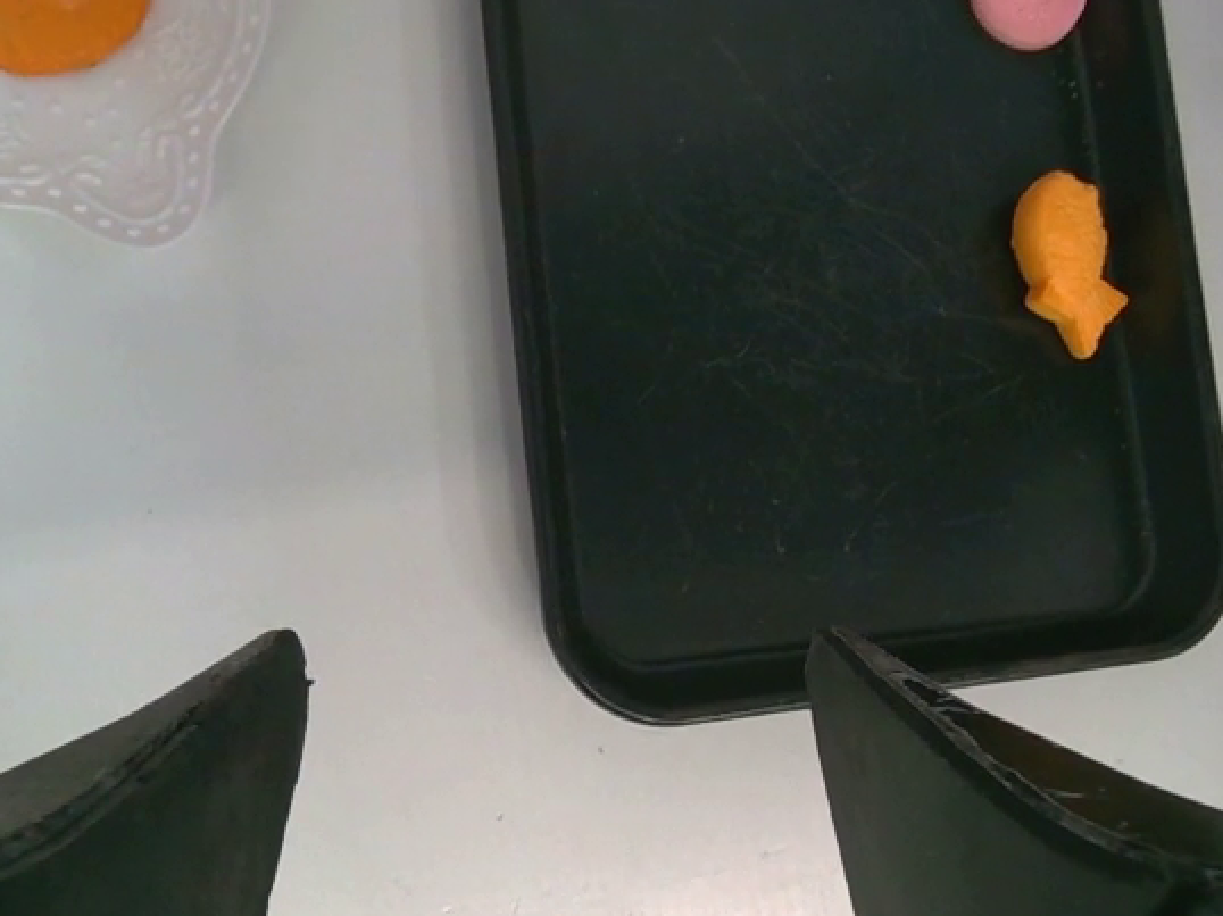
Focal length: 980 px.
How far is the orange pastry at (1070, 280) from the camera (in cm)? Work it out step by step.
True size ≈ 6.5 cm
Edges: (1043, 177), (1091, 357)
Apparent size = √((1091 − 1043)² + (357 − 177)²) = 186 px
Depth = focal length × true size ÷ apparent size = 980 × 6.5 ÷ 186 = 34.2 cm
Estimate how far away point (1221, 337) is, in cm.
36.5
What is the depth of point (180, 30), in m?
0.297
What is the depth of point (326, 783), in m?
0.293
